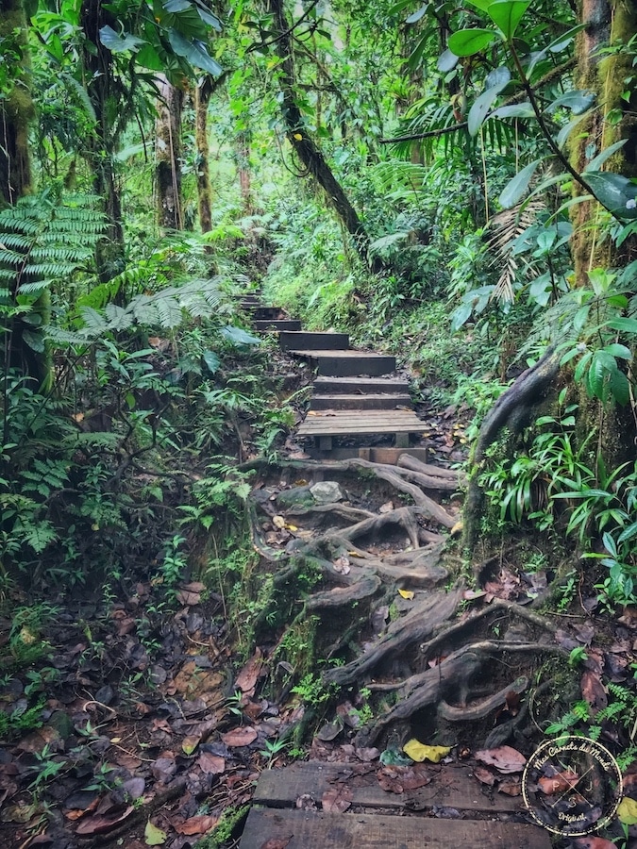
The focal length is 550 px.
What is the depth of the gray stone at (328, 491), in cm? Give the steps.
Edge pixels: (310, 493), (342, 493)
Actual span ~ 28.9 cm
Span in pixels = 342 - 310 = 32 px
Distance = focal length * actual span / span in pixels = 550 * 28.9 / 32 = 496.7 cm
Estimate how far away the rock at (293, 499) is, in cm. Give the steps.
Edge pixels: (275, 500), (312, 495)
Actual span ~ 33.1 cm
Span in pixels = sqrt((312 - 275)**2 + (500 - 495)**2) = 37 px
Distance = focal length * actual span / span in pixels = 550 * 33.1 / 37 = 492.0 cm
